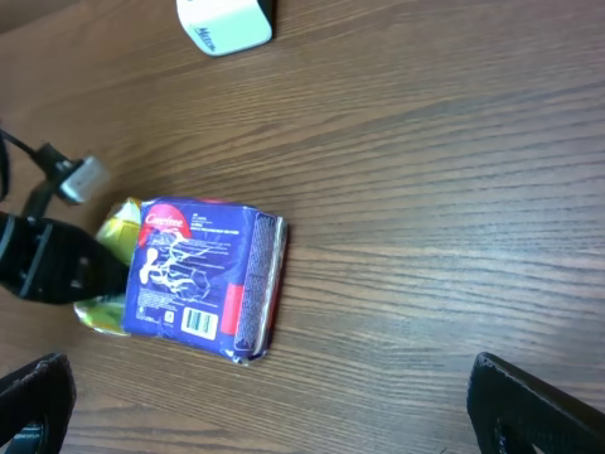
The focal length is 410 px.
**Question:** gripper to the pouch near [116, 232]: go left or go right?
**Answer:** left

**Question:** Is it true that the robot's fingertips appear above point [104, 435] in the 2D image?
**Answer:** yes

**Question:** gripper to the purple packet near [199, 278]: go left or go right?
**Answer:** left

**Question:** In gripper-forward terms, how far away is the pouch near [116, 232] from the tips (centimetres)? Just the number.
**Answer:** 28.4

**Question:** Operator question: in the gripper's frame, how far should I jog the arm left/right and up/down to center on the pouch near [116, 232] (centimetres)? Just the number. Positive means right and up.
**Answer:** -14.9, -10.0

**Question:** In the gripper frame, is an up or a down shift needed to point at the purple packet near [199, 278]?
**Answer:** down

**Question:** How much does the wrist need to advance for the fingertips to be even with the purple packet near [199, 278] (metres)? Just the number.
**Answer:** 0.209

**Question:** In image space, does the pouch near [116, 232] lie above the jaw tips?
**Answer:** yes

